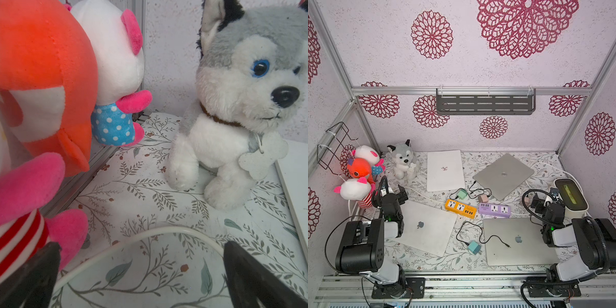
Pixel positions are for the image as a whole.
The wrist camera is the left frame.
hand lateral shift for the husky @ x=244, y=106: Right 3.5 in.
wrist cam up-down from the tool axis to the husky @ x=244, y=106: Up 2.1 in.
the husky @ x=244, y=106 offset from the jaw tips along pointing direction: 3.6 in.
